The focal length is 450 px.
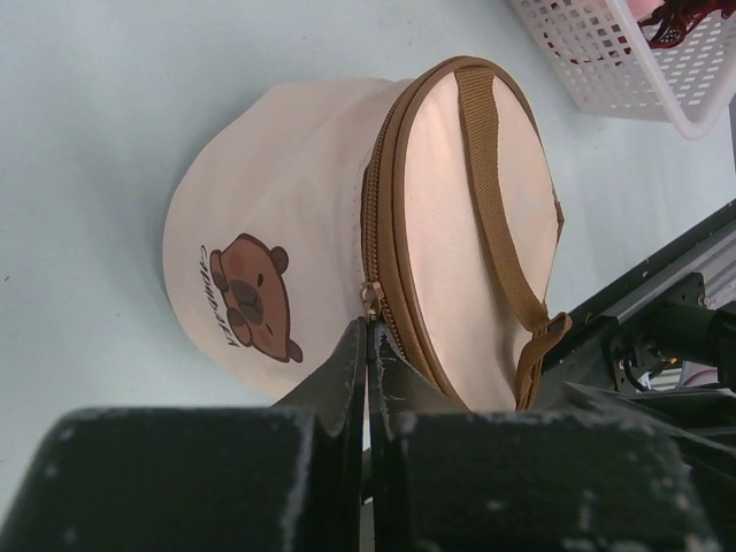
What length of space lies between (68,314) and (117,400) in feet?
0.192

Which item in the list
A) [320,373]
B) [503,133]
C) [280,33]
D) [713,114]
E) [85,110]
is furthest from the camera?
[713,114]

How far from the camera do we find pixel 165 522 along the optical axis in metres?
0.030

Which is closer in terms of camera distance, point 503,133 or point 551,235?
point 503,133

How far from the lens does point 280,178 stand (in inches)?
7.33

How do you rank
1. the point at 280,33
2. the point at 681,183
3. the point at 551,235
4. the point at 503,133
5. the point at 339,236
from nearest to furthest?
1. the point at 339,236
2. the point at 503,133
3. the point at 551,235
4. the point at 280,33
5. the point at 681,183

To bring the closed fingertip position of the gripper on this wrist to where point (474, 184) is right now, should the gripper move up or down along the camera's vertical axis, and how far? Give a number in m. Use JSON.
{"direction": "up", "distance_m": 0.055}

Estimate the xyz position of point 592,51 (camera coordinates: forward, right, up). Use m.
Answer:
(0.358, 0.178, 0.184)

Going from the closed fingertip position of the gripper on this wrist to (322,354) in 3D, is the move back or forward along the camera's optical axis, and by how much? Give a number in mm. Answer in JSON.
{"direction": "forward", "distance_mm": 40}

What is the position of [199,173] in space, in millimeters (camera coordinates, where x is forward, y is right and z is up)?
(255, -98, 61)

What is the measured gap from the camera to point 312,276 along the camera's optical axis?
17.6 cm

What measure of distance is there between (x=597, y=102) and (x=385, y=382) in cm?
42.0

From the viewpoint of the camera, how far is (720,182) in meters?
0.593

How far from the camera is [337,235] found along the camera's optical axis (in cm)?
16.0

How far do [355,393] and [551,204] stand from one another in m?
0.178

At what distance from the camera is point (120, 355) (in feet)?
0.874

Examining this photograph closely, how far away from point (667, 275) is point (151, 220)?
57.2 cm

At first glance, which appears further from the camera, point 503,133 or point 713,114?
point 713,114

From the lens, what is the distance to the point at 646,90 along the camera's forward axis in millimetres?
350

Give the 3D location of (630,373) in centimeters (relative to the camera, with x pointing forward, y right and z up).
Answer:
(50.6, 29.4, -10.6)

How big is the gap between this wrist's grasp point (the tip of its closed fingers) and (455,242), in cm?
4.9

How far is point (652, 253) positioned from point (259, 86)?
0.484 metres

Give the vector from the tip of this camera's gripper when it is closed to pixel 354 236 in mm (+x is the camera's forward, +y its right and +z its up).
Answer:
(4, -4, 32)

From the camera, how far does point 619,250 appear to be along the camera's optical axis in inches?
19.54

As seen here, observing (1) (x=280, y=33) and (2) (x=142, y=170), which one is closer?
(2) (x=142, y=170)

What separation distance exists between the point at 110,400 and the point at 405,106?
0.241m

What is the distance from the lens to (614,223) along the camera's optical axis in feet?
1.600
